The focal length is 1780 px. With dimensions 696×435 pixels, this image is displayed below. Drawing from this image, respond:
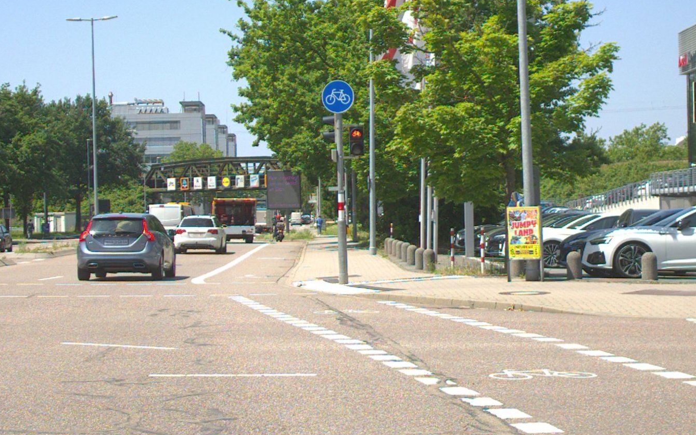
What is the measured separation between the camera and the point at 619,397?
13.3 metres

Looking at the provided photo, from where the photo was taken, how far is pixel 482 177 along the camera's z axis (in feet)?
109

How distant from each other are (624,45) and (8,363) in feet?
62.3

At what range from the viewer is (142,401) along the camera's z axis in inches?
517

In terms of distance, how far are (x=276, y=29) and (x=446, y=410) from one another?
2107 inches

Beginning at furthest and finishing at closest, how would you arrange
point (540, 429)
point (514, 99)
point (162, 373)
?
point (514, 99) → point (162, 373) → point (540, 429)

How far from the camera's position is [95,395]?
1358 cm

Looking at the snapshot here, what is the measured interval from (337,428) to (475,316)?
11.6 metres

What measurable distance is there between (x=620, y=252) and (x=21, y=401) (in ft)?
67.7

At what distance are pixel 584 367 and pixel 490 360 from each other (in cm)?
98

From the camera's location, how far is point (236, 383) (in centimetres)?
1439

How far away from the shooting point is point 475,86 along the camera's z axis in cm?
3373

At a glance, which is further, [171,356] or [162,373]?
[171,356]

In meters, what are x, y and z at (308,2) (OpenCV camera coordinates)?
(-1.45, -7.87, 65.69)

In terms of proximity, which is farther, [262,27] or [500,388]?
[262,27]

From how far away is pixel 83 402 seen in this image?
13.1 meters

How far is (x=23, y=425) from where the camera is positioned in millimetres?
11733

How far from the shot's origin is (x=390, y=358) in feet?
54.0

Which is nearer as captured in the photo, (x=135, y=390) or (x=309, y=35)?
(x=135, y=390)

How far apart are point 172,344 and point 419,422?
6.80 m

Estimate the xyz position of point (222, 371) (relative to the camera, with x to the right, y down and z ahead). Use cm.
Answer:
(-108, 132, 1533)

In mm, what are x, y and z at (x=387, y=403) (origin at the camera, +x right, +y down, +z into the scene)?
(282, 1329, 12821)

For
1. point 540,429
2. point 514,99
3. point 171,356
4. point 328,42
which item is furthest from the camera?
point 328,42
